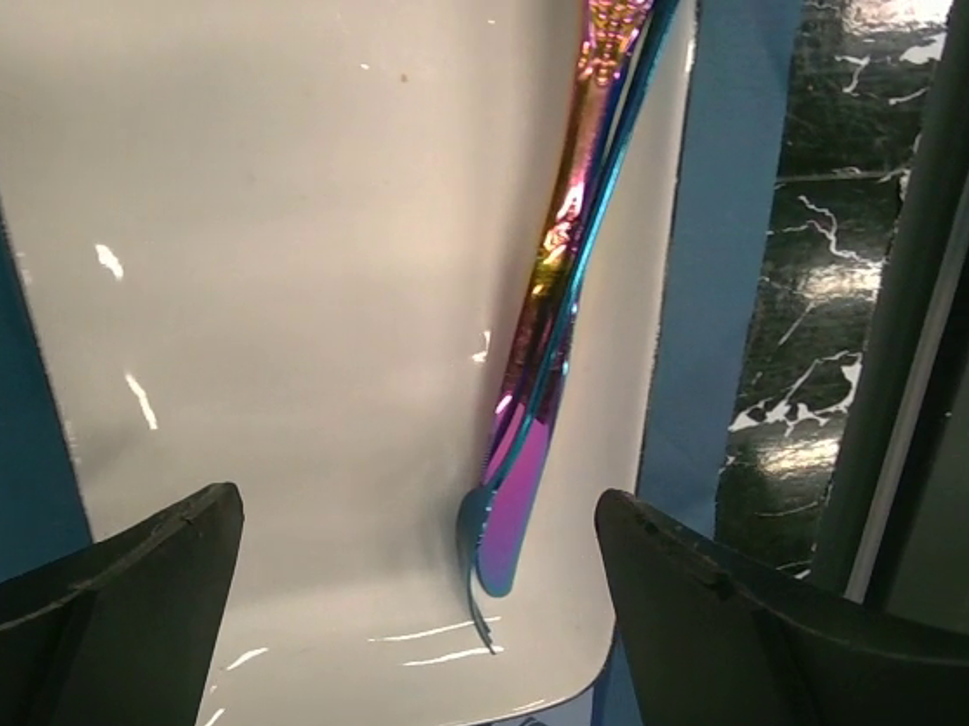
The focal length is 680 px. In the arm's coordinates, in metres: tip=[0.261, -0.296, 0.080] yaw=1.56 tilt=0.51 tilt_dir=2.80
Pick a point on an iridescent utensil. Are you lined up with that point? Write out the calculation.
Iridescent utensil: at (624, 30)
Where the gripper would land: (387, 420)
Offset right in the image ~ 0.050 m
Offset up in the image ~ 0.100 m
Image right, in the arm's axes = (cos(yaw), sin(yaw)) = (cos(1.56), sin(1.56)) = (0.011, 1.000)
Image up, in the arm's axes = (-sin(yaw), cos(yaw)) = (-1.000, 0.011)
Move = offset right * image right + offset up * image up = 0.050 * (0.011, 1.000) + 0.100 * (-1.000, 0.011) = (-0.099, 0.051) m
Goal = tip + move = (0.261, -0.296) + (-0.099, 0.051) = (0.162, -0.245) m
Length of the move = sqrt((-0.099)**2 + 0.051**2) = 0.111 m
Lined up (within 0.02 m)? 0.111 >= 0.02, so no
